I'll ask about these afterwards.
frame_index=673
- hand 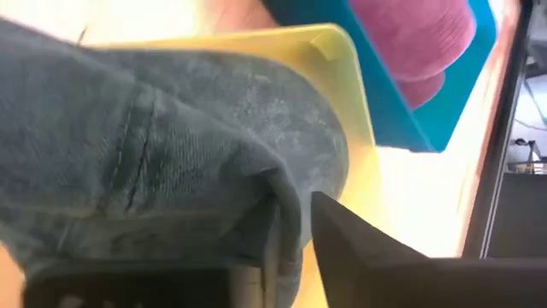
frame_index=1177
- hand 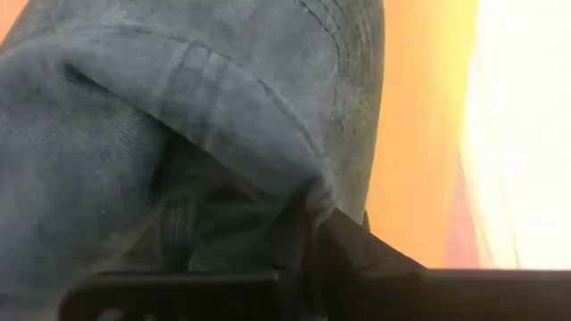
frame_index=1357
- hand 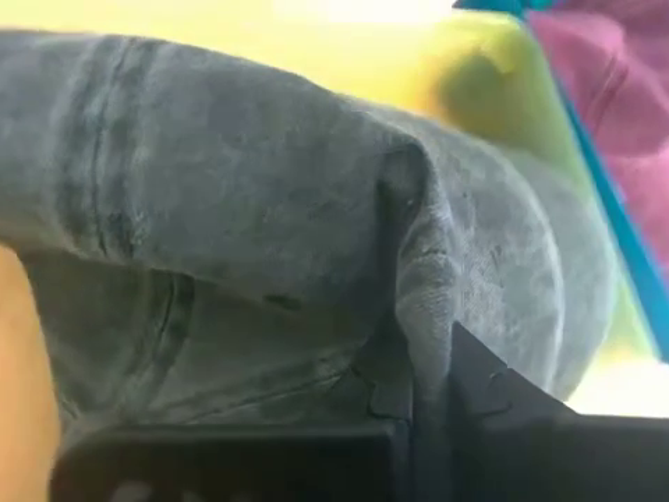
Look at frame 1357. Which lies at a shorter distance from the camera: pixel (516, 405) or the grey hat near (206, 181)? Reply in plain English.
The closer one is pixel (516, 405).
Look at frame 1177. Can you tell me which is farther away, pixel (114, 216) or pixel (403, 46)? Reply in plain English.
Pixel (403, 46) is deeper.
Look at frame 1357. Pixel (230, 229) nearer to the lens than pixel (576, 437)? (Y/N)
N
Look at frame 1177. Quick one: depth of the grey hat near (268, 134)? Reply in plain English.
Depth: 8.1cm.
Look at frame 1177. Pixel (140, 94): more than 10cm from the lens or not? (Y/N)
N
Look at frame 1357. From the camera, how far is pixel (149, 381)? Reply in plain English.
Estimated at 12.8cm.
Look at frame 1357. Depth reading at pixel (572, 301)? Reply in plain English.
It's roughly 16.3cm from the lens.
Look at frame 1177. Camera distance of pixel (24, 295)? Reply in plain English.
I'd estimate 8.1cm.
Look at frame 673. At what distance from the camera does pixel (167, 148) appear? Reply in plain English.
10.2cm or so.
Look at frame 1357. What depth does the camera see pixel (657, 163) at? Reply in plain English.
24.3cm, roughly.
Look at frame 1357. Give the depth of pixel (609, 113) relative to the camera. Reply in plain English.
Approximately 22.4cm.
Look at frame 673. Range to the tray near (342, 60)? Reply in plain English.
Estimated at 15.8cm.
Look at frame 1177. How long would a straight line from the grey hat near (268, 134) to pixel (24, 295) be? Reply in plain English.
Approximately 8.3cm.
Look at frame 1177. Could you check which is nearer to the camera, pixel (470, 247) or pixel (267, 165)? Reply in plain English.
Pixel (267, 165) is in front.
